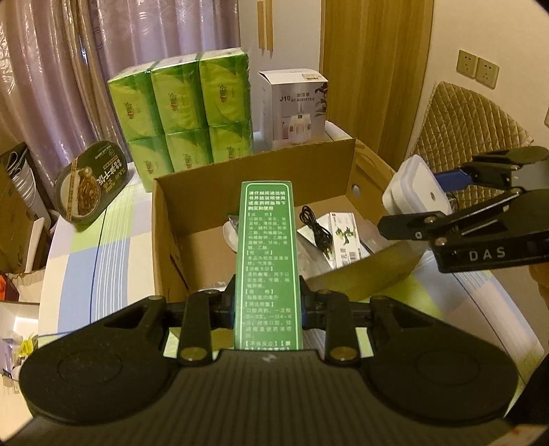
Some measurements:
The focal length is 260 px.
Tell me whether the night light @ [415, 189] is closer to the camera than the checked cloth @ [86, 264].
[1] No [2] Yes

[2]

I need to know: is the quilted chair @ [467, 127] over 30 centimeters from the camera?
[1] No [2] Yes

[2]

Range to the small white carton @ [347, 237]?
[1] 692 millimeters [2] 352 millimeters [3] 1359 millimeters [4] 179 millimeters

[2]

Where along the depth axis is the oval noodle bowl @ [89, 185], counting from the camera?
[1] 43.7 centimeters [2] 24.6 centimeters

[1]

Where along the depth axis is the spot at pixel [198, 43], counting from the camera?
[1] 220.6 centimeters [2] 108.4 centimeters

[2]

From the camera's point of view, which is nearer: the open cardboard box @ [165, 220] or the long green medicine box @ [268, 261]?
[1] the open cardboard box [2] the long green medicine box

[2]

